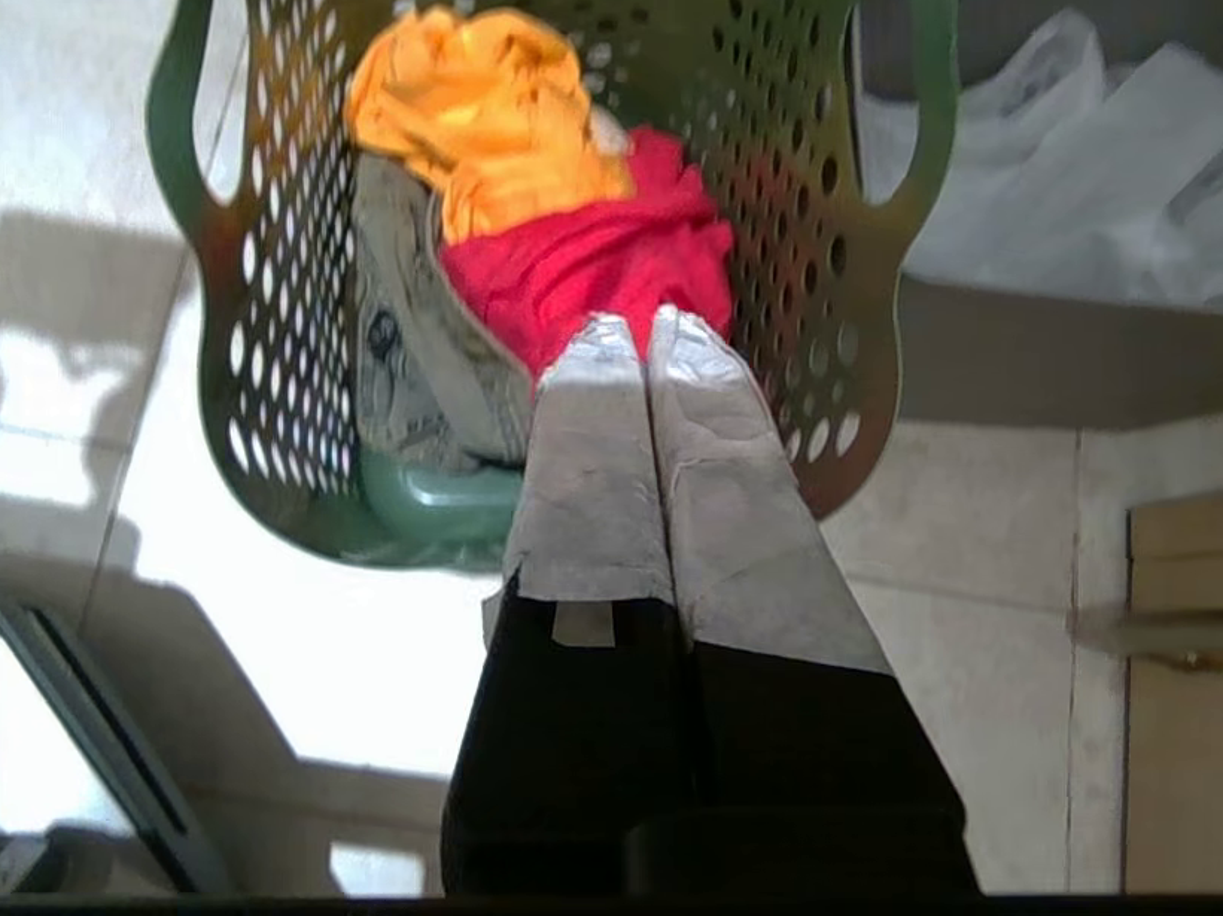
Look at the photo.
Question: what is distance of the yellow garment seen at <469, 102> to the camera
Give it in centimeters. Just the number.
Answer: 60.4

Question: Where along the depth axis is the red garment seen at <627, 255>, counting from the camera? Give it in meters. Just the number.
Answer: 0.542

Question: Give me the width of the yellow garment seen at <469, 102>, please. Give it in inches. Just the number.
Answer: 5.1

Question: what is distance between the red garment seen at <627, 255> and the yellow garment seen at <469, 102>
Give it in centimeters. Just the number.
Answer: 15.4

